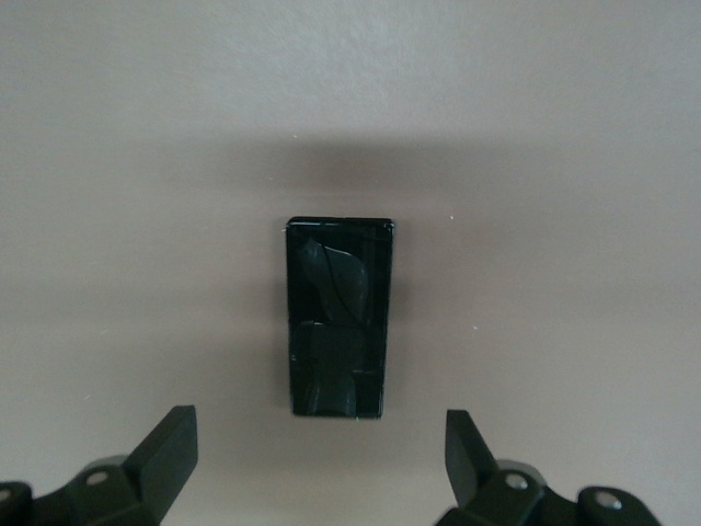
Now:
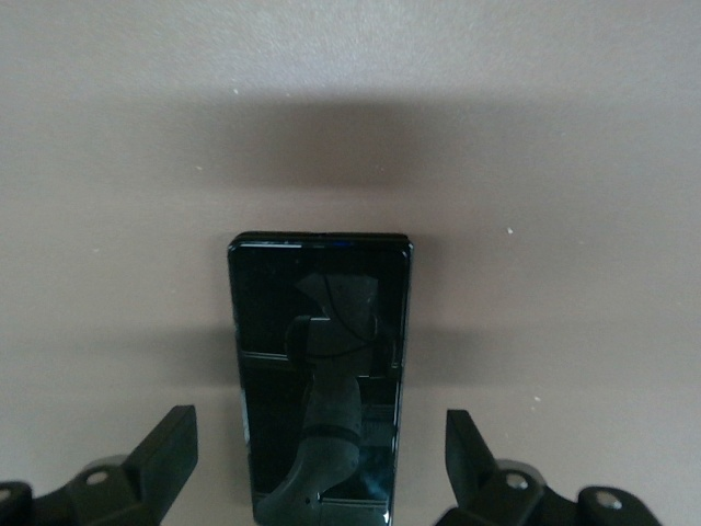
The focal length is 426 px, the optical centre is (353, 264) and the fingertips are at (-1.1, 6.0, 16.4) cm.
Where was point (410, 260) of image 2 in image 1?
[392, 234]
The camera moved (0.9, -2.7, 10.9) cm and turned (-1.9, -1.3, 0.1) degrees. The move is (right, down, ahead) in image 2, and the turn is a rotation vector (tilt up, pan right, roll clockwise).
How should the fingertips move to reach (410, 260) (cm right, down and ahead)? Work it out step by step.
In image 1: (392, 234)
Lens distortion: small
Without the rotation = (392, 234) rotated by (1.9, 1.3, -0.1) degrees = (402, 220)
Shift in y = 220 - 260 = -40 px
Pixels from centre = 220 - 264 = -44 px
Depth = (focal length * move down - pixels from centre * move ahead) / shift = (426 * (-2.7) - (-44) * 10.9) / (-40) = (-1150.2 - (-479.6)) / (-40) = -670.6 / (-40) = 16.8 cm
Right of the camera = (x - centre x) * depth / focal length = (410 - 353) * 16.8 / 426 = 2.2 cm
Down from the camera = (y - centre y) * depth / focal length = (260 - 264) * 16.8 / 426 = -0.2 cm
From the fingertips = (right, down, depth) - fingertips = (2.2, -0.2, 16.8) - (-1.1, 6.0, 16.4) = (3.3, -6.2, 0.4) cm
If I closed now, would that point be between the fingertips? no
